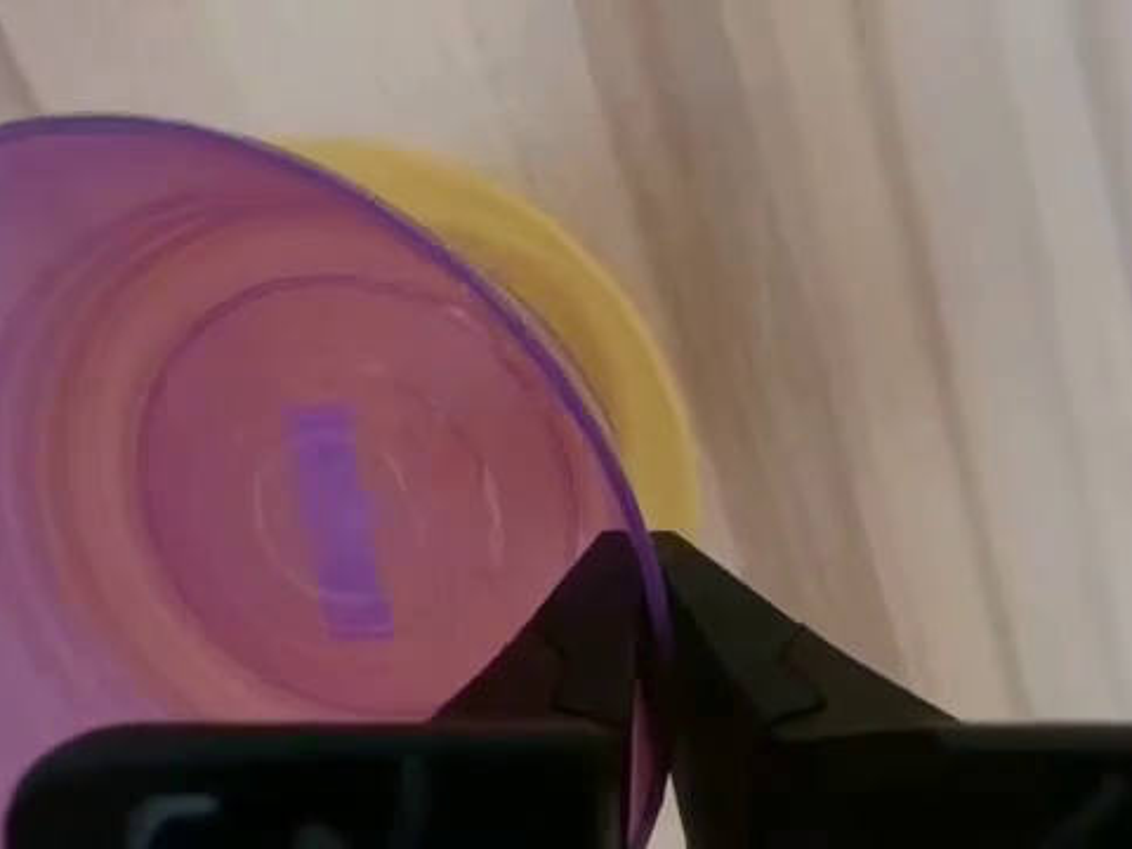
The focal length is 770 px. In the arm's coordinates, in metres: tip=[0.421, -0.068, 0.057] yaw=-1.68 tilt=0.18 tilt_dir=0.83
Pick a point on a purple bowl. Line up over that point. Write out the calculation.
Purple bowl: at (300, 472)
Where the gripper would land: (665, 449)
Error right in the picture ≈ -0.067 m
Error up in the picture ≈ 0.002 m
Picture right, in the arm's axes = (cos(yaw), sin(yaw)) = (cos(-1.68), sin(-1.68)) = (-0.109, -0.994)
Picture up, in the arm's axes = (-sin(yaw), cos(yaw)) = (0.994, -0.109)
Move = error right × picture right + error up × picture up = -0.067 × (-0.109, -0.994) + 0.002 × (0.994, -0.109) = (0.009, 0.066) m
New position = tip + move = (0.421, -0.068) + (0.009, 0.066) = (0.430, -0.002) m
Distance to move = √(0.009² + 0.066²) = 0.067 m
Lined up already (within 0.02 m)? 0.067 ≥ 0.02, so no
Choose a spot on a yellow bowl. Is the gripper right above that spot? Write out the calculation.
Yellow bowl: at (619, 331)
Where the gripper would land: (665, 449)
Error right in the picture ≈ -0.011 m
Error up in the picture ≈ 0.025 m
Picture right, in the arm's axes = (cos(yaw), sin(yaw)) = (cos(-1.68), sin(-1.68)) = (-0.109, -0.994)
Picture up, in the arm's axes = (-sin(yaw), cos(yaw)) = (0.994, -0.109)
Move = error right × picture right + error up × picture up = -0.011 × (-0.109, -0.994) + 0.025 × (0.994, -0.109) = (0.026, 0.008) m
New position = tip + move = (0.421, -0.068) + (0.026, 0.008) = (0.447, -0.060) m
Distance to move = √(0.026² + 0.008²) = 0.027 m
Lined up (within 0.02 m)? 0.027 ≥ 0.02, so no
